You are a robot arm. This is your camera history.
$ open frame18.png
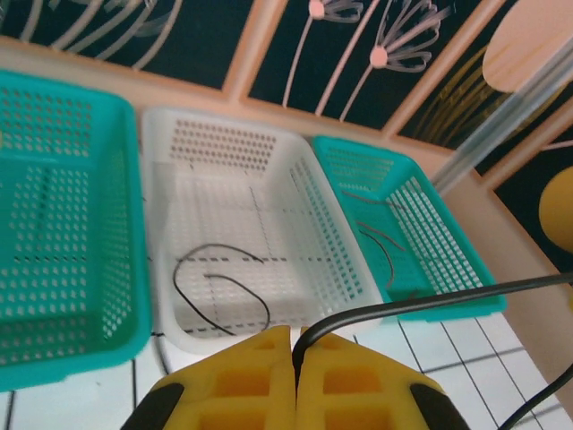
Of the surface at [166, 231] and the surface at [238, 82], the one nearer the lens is the surface at [166, 231].
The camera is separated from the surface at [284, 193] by 0.600 metres.
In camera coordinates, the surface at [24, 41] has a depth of 0.438 metres.
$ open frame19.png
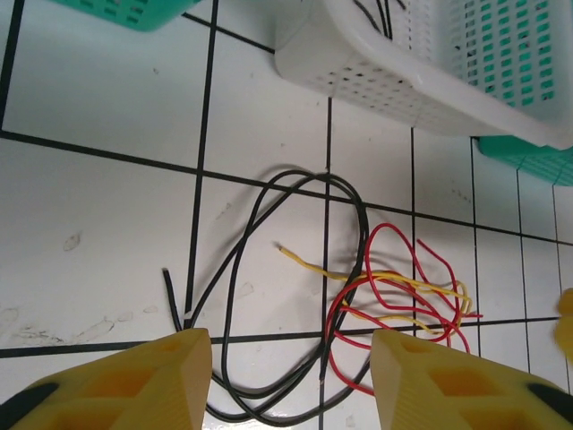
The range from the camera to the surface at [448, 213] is 0.349 metres.
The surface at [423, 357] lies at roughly 0.074 metres from the camera.
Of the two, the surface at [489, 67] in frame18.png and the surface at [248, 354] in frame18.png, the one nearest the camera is the surface at [248, 354] in frame18.png.
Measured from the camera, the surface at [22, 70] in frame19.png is 0.173 metres away.
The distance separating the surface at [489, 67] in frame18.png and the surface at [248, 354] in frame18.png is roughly 0.794 metres.
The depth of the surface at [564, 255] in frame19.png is 0.484 metres.
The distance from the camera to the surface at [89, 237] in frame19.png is 0.181 metres.
